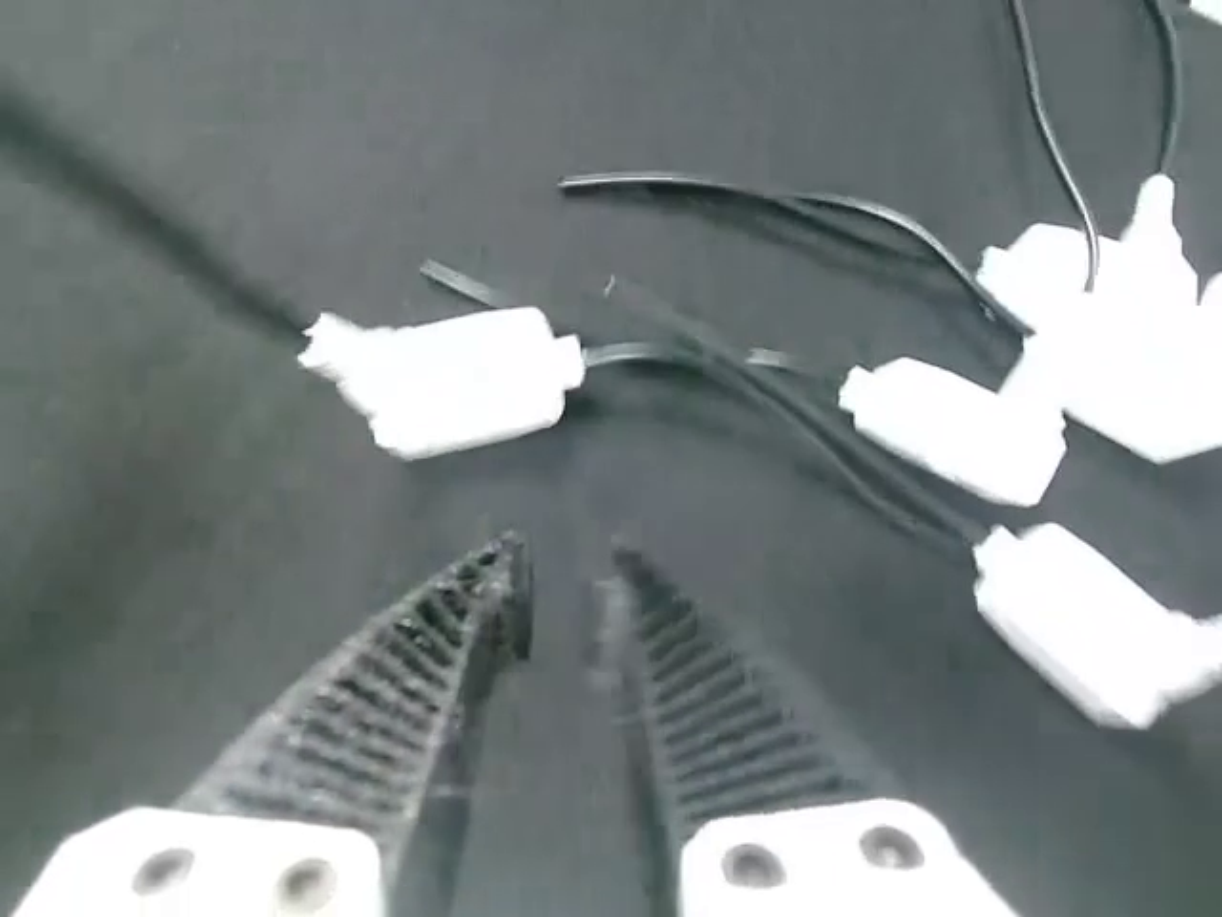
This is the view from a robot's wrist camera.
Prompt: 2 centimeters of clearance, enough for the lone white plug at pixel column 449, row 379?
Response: no

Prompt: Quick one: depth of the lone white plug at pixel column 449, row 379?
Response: Estimated at 234 millimeters.

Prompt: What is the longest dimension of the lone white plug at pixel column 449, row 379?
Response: It's 71 millimeters long.

